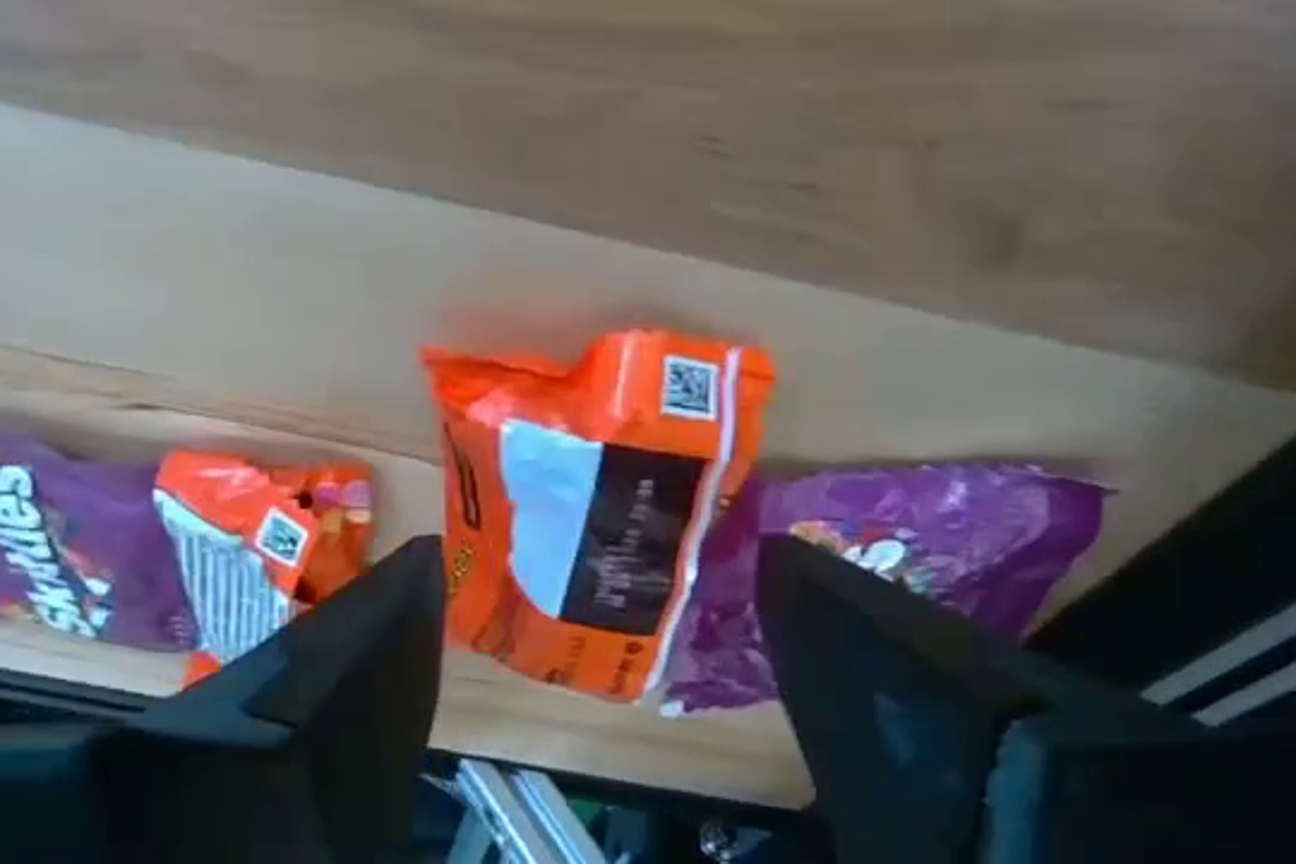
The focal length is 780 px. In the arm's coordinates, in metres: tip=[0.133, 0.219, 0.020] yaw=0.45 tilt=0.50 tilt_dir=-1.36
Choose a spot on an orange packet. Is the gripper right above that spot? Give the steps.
Orange packet: at (596, 510)
Spot straight below the gripper: (625, 529)
Error right in the image ≈ -0.004 m
Error up in the image ≈ 0.003 m
Image right, in the arm's axes = (cos(yaw), sin(yaw)) = (cos(0.45), sin(0.45)) = (0.900, 0.435)
Image up, in the arm's axes = (-sin(yaw), cos(yaw)) = (-0.435, 0.900)
Move = error right · image right + error up · image up = -0.004 · (0.900, 0.435) + 0.003 · (-0.435, 0.900) = (-0.005, 0.001) m
New position = tip + move = (0.133, 0.219) + (-0.005, 0.001) = (0.128, 0.220) m
Length of the move = √((-0.005)² + 0.001²) = 0.005 m
Lined up (within 0.02 m)? 0.005 < 0.02, so yes
